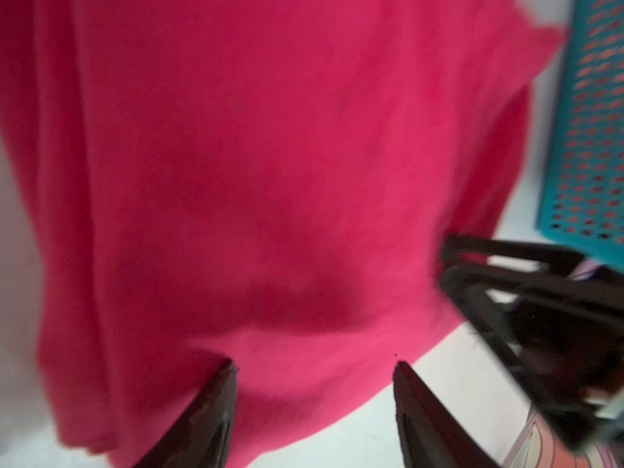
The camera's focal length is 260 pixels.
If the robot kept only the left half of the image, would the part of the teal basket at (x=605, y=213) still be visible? no
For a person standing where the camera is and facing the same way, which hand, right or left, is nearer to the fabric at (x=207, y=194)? left
